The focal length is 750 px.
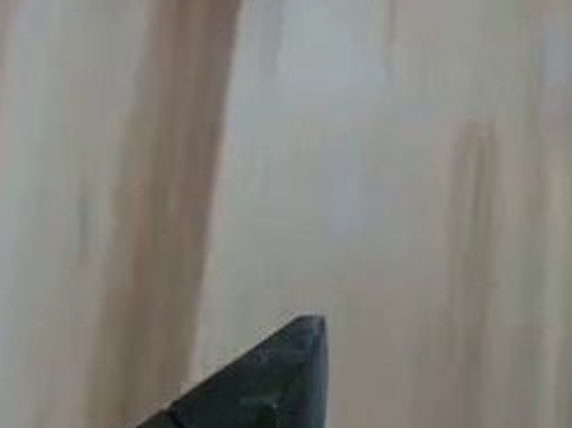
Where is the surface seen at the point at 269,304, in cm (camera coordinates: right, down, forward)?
(-0.3, 1.8, 15.4)

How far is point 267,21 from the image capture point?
0.162 m

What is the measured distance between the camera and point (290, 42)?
0.528 ft

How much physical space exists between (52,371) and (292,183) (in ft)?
0.194

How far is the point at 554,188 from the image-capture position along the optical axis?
15.5cm

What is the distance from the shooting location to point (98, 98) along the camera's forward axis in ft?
0.525

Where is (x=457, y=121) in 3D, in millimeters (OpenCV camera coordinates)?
(37, -20, 158)

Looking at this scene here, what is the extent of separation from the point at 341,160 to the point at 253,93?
0.023 metres

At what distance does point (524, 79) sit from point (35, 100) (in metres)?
0.101

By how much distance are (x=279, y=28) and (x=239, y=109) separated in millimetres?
19

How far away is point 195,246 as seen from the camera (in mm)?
156

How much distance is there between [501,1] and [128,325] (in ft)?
0.342

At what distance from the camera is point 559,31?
0.160m

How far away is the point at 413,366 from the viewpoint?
15.1 centimetres

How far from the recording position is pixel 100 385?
5.99 inches

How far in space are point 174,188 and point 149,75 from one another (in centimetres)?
2.4

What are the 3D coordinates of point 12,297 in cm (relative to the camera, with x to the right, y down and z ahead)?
(-5.2, 1.6, 15.5)

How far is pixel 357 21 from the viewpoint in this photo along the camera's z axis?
161 millimetres
